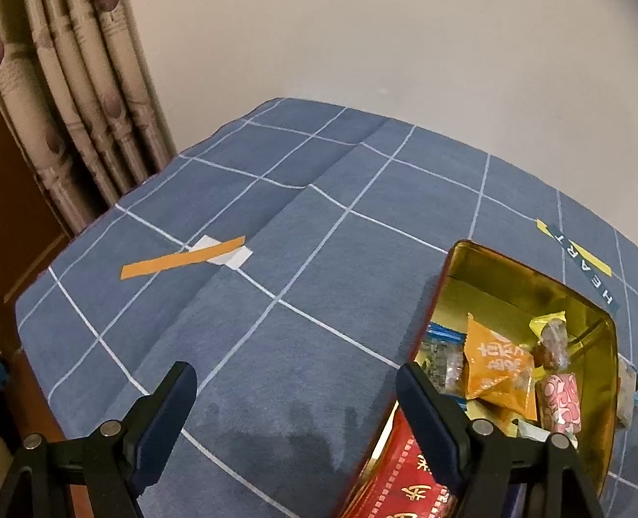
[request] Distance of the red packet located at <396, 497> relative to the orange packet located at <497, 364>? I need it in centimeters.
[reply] I'd say 11.0 cm.
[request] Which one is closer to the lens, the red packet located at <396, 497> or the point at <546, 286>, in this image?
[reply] The red packet located at <396, 497>, by the look of it.
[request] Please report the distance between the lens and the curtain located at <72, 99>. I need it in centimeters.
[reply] I'd estimate 51.5 cm.
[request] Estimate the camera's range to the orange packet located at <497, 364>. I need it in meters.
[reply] Around 0.174 m.
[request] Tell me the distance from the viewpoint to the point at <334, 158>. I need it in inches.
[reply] Looks like 14.7 in.
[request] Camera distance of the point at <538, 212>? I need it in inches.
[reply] About 12.4 in from the camera.
